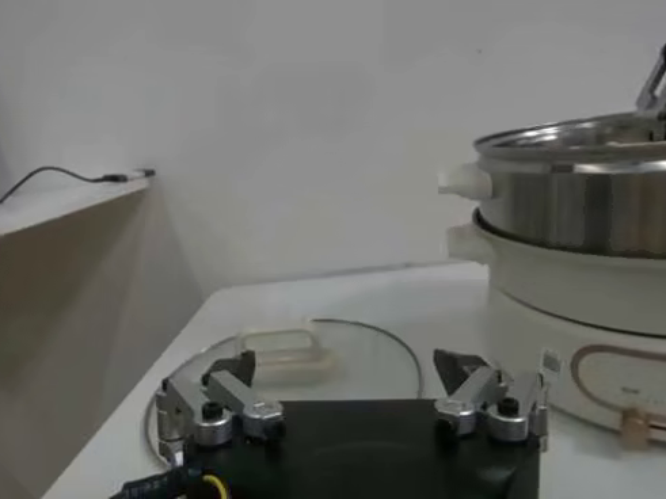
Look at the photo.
Input: depth of the steamer near [604, 204]
Output: 0.288 m.
Input: From this vantage point, how far off is point [40, 40]?
Output: 0.702 m.
Input: Which sits closer to the camera, point [650, 144] or point [221, 323], in this frame?
Output: Point [650, 144].
Input: Depth reading at point [349, 80]?
Output: 0.685 m.
Input: Point [177, 200] is how far from the camera?
Output: 0.756 m.
Input: In this picture, how far from the camera is point [251, 29]?
Output: 0.674 m.
Input: What's the distance to point [42, 84] from the camera position?
Output: 0.721 m.
